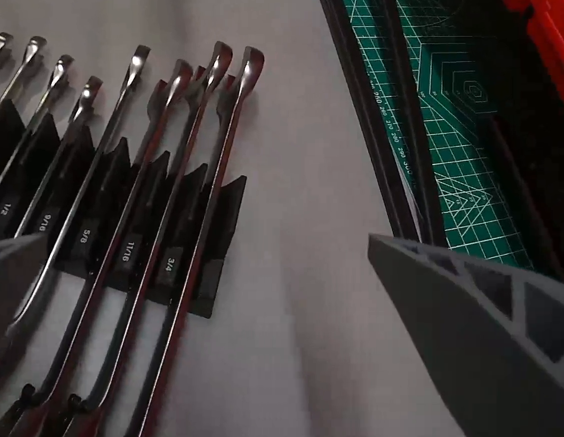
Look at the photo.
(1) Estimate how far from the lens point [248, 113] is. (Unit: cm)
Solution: approx. 28 centimetres
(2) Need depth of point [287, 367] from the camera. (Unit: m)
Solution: approx. 0.23 metres
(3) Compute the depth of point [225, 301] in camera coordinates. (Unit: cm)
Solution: approx. 23 centimetres
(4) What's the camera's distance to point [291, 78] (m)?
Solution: approx. 0.30 metres
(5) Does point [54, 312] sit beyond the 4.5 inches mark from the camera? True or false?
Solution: true
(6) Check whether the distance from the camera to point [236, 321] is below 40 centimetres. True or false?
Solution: true
